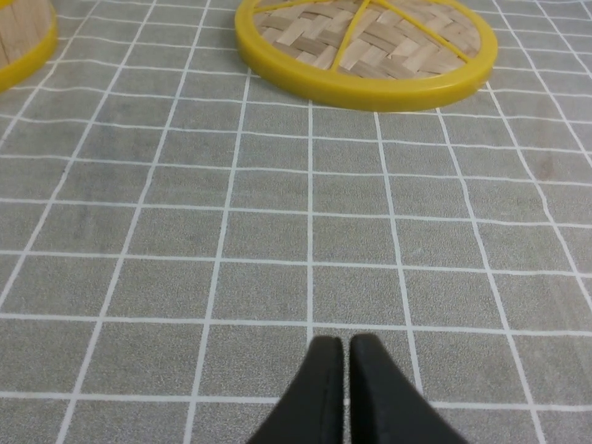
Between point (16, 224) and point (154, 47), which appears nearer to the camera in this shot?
point (16, 224)

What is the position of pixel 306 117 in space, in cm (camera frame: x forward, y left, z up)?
(41.1, -0.8, 7.7)

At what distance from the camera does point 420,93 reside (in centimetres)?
41.9

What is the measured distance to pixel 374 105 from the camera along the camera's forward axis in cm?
41.9

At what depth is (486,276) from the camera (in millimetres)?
301

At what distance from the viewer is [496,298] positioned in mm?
290

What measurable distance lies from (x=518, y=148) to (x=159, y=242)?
260 mm

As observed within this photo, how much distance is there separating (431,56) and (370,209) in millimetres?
181

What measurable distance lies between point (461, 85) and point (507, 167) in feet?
0.296

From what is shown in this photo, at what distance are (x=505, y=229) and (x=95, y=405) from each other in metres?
0.241

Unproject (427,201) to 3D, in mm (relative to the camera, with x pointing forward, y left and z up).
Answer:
(347, -82, 13)

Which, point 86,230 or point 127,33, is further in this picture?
point 127,33

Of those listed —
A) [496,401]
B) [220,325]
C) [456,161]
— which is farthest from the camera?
[456,161]

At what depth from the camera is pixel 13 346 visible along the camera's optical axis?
0.255 metres

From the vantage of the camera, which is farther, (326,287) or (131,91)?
(131,91)

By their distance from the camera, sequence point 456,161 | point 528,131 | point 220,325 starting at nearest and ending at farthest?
point 220,325 → point 456,161 → point 528,131

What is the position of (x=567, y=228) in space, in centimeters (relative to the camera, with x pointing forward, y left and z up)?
(33.5, -16.5, -0.4)

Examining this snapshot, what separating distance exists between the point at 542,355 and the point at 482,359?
0.100ft

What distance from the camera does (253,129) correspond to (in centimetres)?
39.5

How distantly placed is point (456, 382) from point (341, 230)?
109 mm

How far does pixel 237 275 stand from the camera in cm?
29.2

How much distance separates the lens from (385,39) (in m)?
0.453

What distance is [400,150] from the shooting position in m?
0.386
